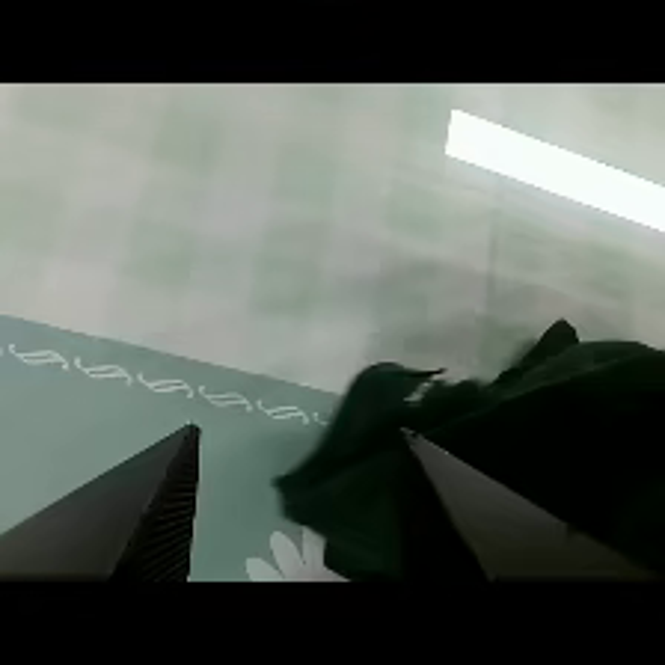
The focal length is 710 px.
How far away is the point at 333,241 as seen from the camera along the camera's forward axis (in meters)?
0.456

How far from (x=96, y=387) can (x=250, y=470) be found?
9.7 centimetres

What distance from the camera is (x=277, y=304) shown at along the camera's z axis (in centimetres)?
43.3

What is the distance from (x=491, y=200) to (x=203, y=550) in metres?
0.305

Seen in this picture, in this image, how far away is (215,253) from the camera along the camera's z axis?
0.430 meters

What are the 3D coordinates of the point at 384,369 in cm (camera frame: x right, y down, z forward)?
(4.6, 1.6, 44.1)

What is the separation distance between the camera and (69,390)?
0.384m

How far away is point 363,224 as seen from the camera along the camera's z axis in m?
0.466

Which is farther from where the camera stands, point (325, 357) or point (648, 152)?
point (648, 152)

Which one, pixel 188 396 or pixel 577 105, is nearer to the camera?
pixel 188 396

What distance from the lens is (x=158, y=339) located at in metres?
0.406

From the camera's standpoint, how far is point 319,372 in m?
0.429

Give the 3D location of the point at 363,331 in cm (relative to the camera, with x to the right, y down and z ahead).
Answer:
(3.3, -0.8, 44.5)

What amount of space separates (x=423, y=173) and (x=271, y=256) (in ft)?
0.425

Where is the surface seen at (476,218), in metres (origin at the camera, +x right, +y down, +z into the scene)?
(0.115, -0.087, 0.493)

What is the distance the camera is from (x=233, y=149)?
0.452 meters

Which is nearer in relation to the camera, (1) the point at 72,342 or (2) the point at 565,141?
(1) the point at 72,342

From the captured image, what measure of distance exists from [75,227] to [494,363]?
0.273 metres

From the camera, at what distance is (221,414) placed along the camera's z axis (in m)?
0.405

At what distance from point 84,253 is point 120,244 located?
2.1 centimetres

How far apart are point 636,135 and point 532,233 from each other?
13.9cm
